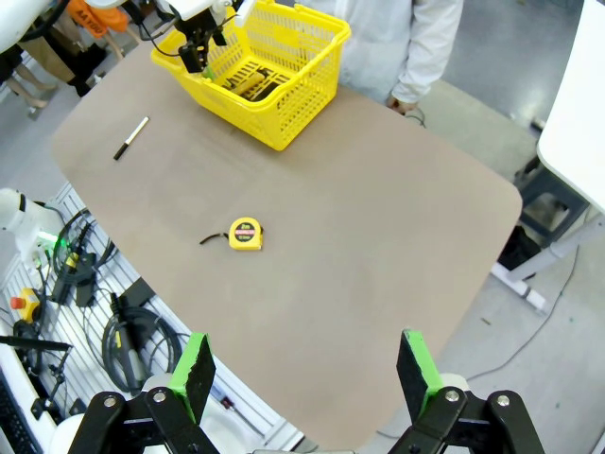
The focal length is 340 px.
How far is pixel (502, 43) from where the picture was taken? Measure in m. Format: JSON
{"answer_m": 1.899}
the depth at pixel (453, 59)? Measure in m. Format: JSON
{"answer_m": 1.883}
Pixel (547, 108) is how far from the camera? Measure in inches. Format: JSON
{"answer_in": 66.2}
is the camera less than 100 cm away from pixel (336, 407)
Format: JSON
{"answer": true}
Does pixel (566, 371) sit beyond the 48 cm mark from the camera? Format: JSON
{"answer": true}
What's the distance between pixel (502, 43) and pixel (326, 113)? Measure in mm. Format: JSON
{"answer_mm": 2150}
